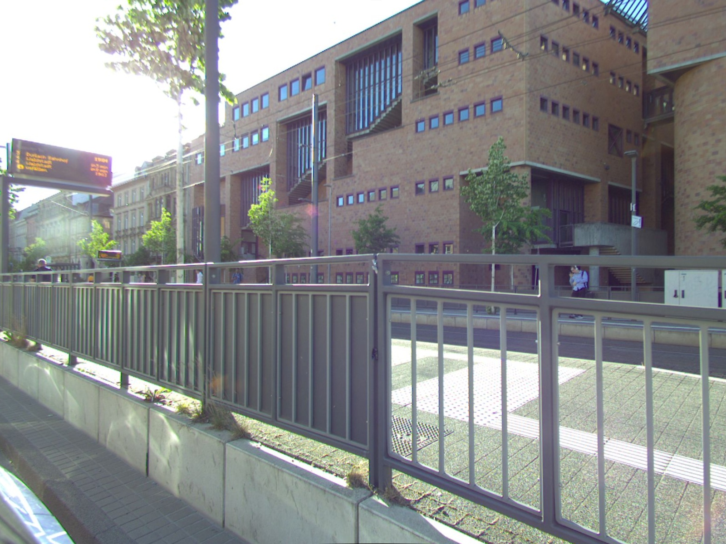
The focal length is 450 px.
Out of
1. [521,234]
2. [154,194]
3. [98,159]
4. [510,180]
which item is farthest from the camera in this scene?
[154,194]

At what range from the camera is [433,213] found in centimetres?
3162

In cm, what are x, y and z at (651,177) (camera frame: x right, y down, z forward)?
(2392, -760, 3661)

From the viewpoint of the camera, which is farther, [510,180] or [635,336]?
[510,180]

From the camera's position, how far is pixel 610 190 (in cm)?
3459

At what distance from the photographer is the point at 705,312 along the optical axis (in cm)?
1110

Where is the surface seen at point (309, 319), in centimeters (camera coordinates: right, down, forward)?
(-191, 168, 1652)

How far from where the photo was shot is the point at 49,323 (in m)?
5.29

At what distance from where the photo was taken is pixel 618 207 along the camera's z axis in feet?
116

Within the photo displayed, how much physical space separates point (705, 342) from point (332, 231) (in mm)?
31671

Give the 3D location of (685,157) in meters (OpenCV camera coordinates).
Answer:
(18.24, -6.29, 24.88)

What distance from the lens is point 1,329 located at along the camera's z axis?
7249mm

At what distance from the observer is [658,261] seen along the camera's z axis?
3266cm

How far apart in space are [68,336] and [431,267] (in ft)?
91.7

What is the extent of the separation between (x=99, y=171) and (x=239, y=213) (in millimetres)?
43069

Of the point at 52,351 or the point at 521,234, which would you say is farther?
the point at 521,234

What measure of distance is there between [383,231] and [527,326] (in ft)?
65.1

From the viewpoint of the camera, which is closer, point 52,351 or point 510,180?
point 52,351

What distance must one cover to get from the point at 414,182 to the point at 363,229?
220 inches

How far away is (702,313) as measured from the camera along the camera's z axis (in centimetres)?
1118

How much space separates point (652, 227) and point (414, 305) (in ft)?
96.8

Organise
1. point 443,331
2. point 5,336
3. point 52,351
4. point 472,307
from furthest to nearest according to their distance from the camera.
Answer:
1. point 472,307
2. point 443,331
3. point 5,336
4. point 52,351

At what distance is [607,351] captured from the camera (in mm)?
8501
